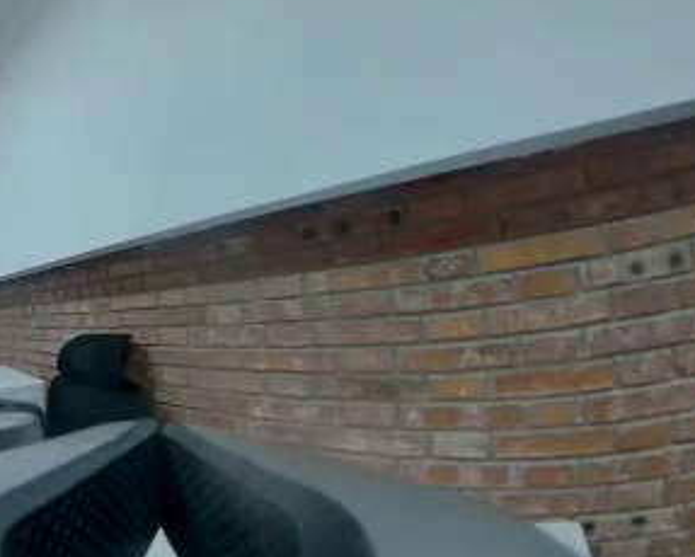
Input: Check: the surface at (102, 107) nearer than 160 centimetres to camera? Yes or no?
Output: Yes.
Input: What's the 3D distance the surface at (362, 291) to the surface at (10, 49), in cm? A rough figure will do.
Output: 220 centimetres.
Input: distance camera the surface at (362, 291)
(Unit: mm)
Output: 810 millimetres.
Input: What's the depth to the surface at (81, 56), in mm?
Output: 942 millimetres.
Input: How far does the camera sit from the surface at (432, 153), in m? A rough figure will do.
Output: 0.64 metres.
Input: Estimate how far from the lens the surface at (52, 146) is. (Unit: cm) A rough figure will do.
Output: 98 centimetres.
